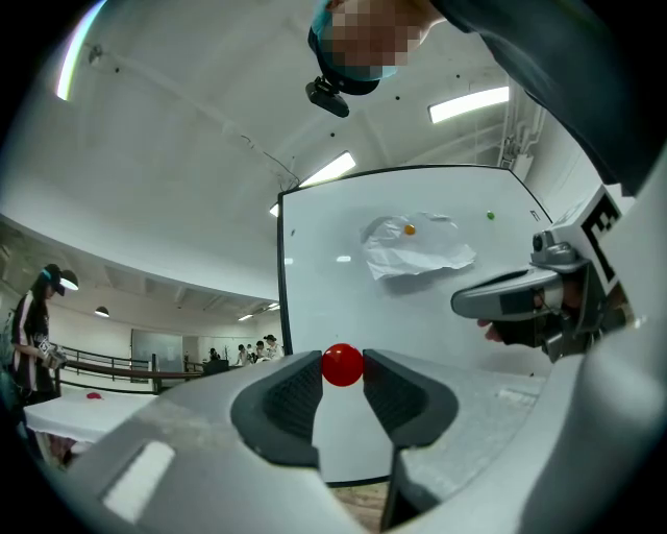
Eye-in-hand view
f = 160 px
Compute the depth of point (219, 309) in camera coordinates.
Approximately 3.71 meters.
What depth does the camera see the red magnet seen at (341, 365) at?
Approximately 0.11 meters.
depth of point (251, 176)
Approximately 1.95 meters.
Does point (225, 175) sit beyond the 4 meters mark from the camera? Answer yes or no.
No.
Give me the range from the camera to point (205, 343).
Approximately 3.19 meters.
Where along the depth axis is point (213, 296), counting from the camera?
Approximately 3.29 meters.
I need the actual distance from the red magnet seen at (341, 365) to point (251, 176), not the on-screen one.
Approximately 2.66 meters.
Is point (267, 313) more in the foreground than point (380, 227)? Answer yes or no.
No.
